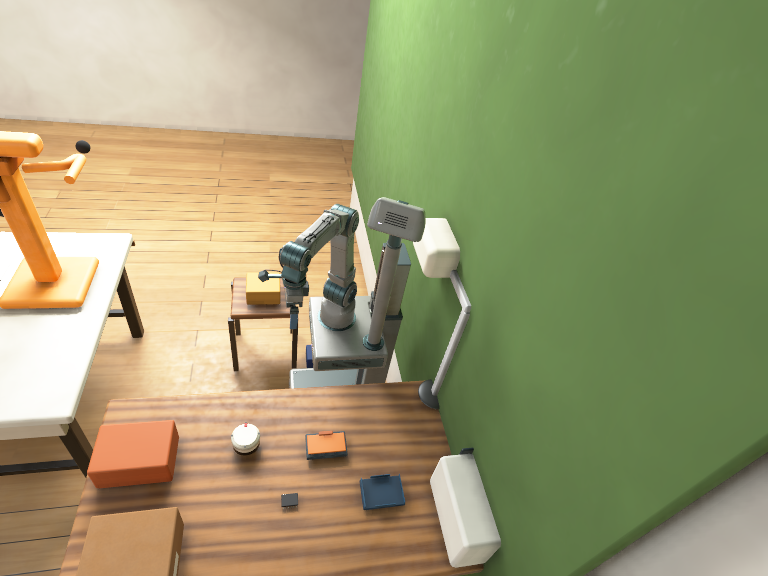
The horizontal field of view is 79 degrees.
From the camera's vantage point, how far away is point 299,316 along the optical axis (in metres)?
3.161

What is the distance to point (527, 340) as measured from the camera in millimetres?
1167

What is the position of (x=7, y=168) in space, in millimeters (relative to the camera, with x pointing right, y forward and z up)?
(-1342, 1652, 426)

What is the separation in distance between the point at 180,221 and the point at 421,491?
3014 mm

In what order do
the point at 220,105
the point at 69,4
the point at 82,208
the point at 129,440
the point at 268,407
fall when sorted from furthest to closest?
the point at 220,105, the point at 69,4, the point at 82,208, the point at 268,407, the point at 129,440

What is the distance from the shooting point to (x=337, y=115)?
4.940 meters

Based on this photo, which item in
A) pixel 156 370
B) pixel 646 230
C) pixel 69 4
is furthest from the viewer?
pixel 69 4

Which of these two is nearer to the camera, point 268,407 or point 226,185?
point 268,407

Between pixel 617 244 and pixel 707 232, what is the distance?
18.3 centimetres

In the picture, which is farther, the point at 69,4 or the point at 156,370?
the point at 69,4

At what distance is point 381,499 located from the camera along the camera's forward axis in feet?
4.969

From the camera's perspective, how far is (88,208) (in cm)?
364.2

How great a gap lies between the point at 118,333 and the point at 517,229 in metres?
2.596

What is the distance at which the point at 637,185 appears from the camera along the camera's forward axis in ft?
2.652

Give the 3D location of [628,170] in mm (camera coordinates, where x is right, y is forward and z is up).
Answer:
(437, 828, 210)

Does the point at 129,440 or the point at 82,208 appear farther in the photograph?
the point at 82,208

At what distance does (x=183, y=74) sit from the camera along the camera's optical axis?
14.447ft

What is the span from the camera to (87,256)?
2210 mm

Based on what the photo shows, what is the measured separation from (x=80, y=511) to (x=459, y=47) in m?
1.885

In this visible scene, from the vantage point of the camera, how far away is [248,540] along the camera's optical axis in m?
1.383

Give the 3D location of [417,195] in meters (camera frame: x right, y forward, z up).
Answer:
(0.148, 2.050, 0.409)

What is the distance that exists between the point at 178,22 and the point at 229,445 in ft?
13.277

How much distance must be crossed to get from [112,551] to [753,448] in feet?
4.627
